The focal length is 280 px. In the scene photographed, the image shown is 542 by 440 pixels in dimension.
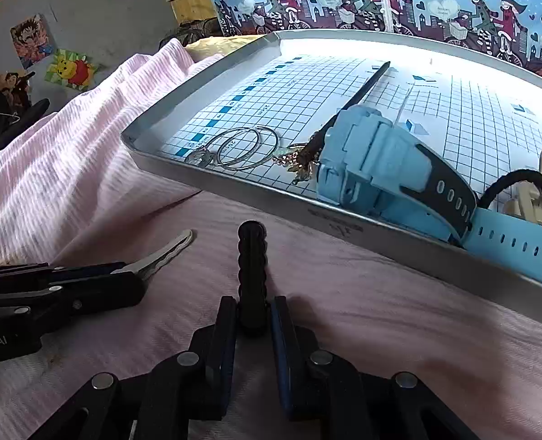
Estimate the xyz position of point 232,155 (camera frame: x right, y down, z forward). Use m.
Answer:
(-0.026, -0.044, 0.186)

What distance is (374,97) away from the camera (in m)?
0.199

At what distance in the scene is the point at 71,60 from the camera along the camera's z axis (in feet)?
4.420

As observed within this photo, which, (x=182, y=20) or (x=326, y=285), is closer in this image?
(x=326, y=285)

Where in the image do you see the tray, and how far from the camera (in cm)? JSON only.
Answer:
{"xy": [416, 254], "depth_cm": 9.4}

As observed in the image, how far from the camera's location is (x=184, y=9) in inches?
46.79

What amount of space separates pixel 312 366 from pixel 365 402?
20 millimetres

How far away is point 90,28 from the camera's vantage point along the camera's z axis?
1.336 m

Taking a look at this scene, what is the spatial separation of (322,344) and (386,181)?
0.199 feet

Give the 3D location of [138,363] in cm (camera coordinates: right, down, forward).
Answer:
(-5.5, 6.1, 9.7)

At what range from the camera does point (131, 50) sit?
168.2cm

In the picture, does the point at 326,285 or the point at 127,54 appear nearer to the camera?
the point at 326,285

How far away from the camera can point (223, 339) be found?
0.084 m

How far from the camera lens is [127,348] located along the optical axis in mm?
103

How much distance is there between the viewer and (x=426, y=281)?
98 mm

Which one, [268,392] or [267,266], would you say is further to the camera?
[267,266]

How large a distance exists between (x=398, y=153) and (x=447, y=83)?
7.97 inches

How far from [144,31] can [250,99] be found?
88.68 inches
